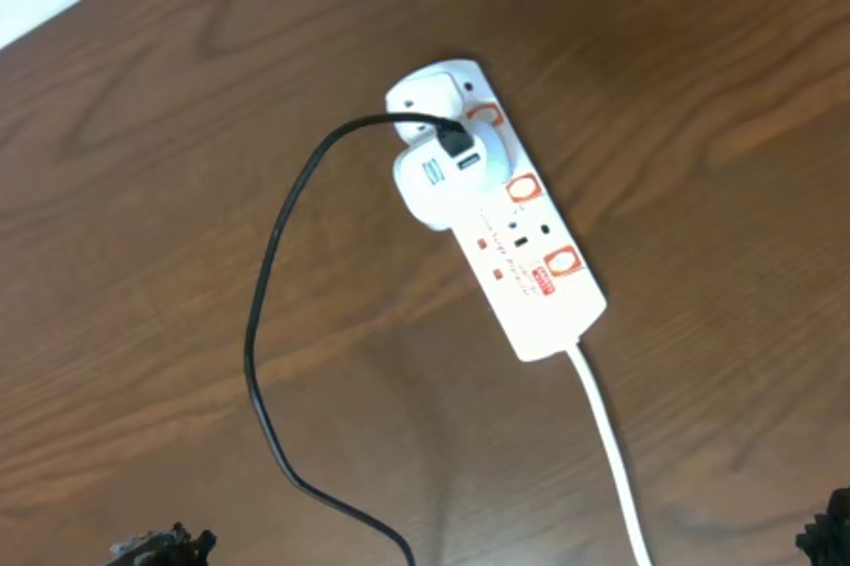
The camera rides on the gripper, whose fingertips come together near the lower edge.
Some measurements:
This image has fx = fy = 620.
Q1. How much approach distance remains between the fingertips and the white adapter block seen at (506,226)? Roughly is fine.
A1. approx. 31 cm

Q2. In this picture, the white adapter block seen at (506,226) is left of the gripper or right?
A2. right

